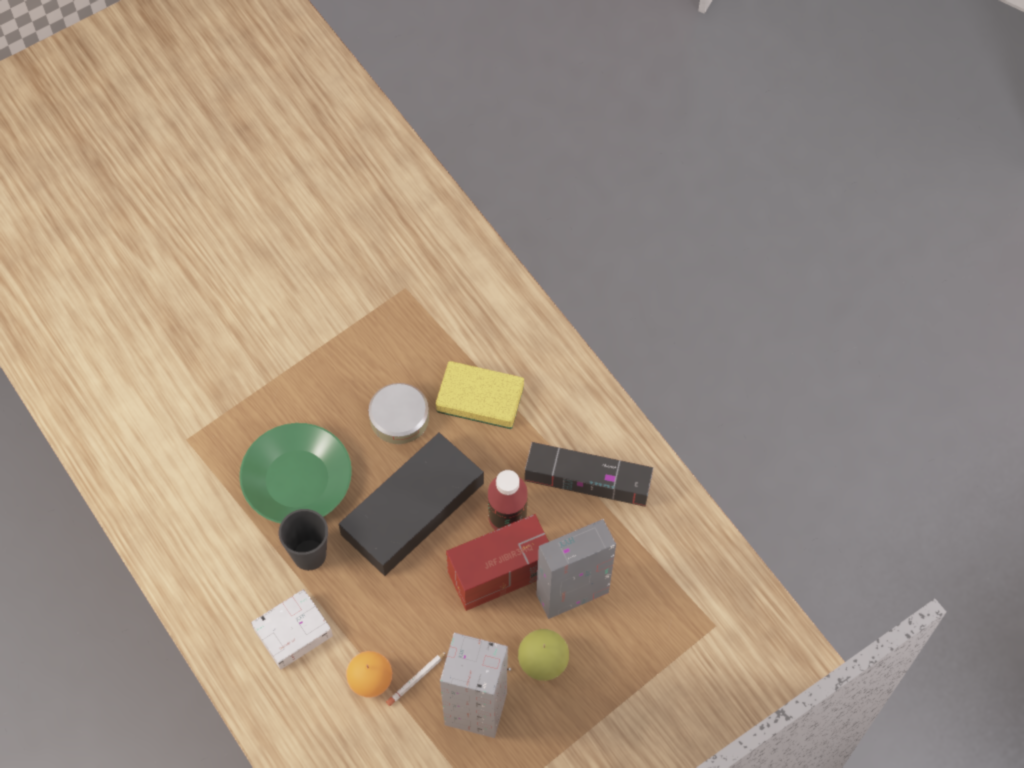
The sponge at [480, 395] from the cup at [305, 538], distance, in meters? 0.3 metres.
Checking: how far is the cup at [305, 538] from my camera right now, in meters? 2.4 metres.
Along the viewing direction, how far away is pixel [164, 403], in meters? 2.5 metres.
Give me the depth of the can at [399, 413]. [meters] 2.5 metres.
If I drew a straight line from the box at [575, 568] to the can at [399, 413], how long would it be, in meters? 0.4 metres.
